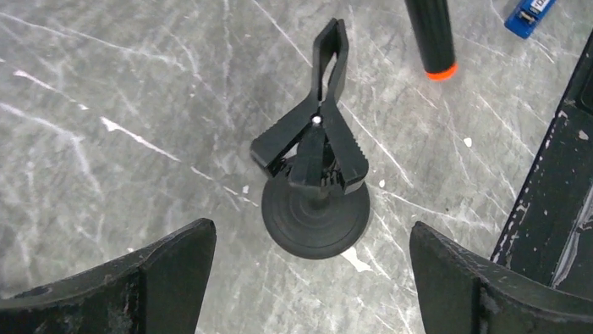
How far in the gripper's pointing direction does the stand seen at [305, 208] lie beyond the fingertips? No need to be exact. 13 cm.
